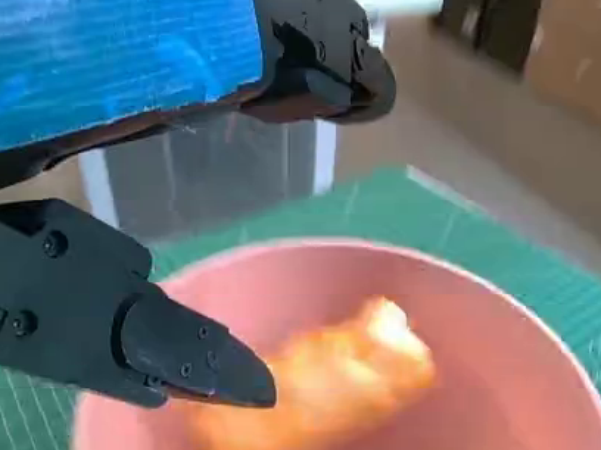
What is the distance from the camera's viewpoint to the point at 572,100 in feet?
8.007

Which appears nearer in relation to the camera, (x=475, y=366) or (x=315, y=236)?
(x=475, y=366)

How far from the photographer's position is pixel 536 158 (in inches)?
81.53

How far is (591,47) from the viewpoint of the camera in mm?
2321

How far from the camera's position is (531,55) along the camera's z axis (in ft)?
8.472

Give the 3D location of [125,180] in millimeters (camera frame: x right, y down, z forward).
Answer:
(-372, -95, 1222)

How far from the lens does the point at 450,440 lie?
257mm

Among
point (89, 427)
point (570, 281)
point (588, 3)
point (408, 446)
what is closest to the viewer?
point (89, 427)

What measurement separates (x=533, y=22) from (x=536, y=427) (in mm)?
2647

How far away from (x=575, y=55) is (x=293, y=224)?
2.312 m

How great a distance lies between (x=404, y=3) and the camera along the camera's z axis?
1012mm

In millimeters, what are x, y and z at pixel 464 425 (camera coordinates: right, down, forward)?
(73, 90, 257)

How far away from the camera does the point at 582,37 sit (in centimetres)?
235.4

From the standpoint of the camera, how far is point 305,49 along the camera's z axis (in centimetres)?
11.3

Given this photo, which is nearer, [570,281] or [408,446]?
[408,446]

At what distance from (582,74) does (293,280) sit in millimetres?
2458

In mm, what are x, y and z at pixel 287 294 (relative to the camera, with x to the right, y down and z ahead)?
(-7, 36, 293)

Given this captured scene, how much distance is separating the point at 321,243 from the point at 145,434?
4.90 inches

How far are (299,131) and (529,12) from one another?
173.8 centimetres

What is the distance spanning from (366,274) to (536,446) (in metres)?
0.109

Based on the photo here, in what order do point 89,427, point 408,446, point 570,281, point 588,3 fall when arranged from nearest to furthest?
point 89,427 < point 408,446 < point 570,281 < point 588,3

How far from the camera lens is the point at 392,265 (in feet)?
0.945

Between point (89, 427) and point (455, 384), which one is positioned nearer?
point (89, 427)
